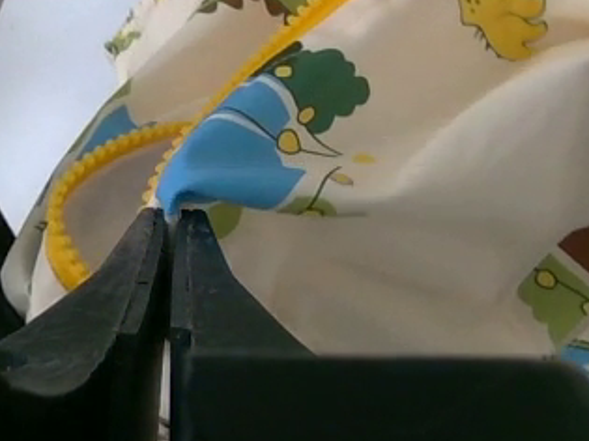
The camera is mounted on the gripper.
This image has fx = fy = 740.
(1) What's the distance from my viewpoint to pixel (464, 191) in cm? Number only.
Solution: 16.4
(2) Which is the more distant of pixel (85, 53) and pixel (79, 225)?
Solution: pixel (85, 53)
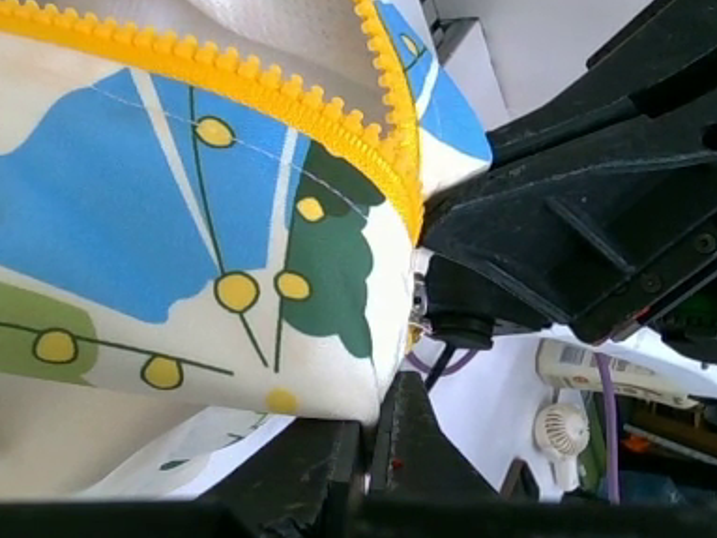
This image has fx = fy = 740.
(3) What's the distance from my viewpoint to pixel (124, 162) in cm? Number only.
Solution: 10.7
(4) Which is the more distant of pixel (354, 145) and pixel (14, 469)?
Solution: pixel (14, 469)
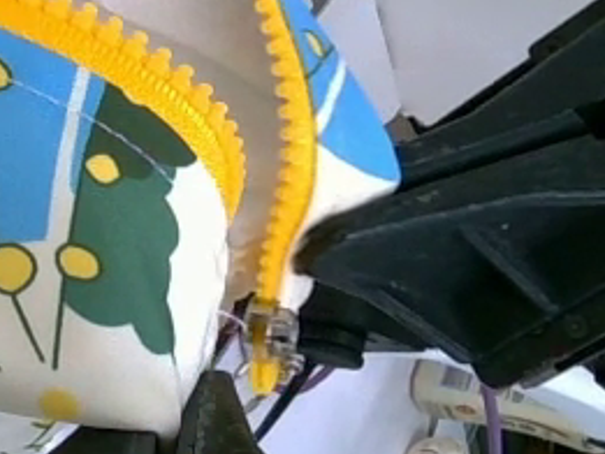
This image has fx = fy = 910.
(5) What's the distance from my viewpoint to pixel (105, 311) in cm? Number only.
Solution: 10.7
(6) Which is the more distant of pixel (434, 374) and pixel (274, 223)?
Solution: pixel (434, 374)
